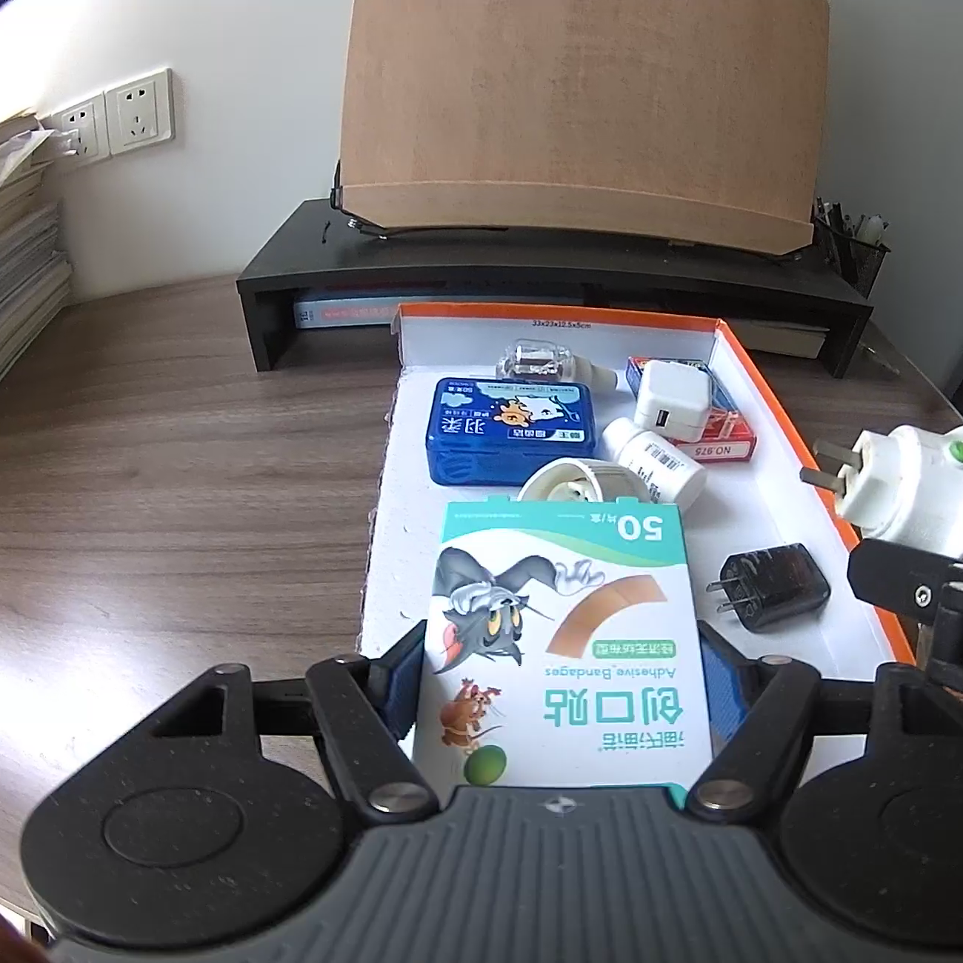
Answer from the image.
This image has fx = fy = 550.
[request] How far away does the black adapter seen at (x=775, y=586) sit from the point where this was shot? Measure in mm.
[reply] 247mm
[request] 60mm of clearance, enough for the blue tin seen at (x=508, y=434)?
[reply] no
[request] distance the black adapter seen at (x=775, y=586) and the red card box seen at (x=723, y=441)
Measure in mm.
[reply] 109mm
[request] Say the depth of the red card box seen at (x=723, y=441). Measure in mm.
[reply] 324mm
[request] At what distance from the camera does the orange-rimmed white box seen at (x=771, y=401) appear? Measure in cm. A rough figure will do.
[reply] 31cm
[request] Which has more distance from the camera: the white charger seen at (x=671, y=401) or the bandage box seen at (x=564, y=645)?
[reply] the white charger
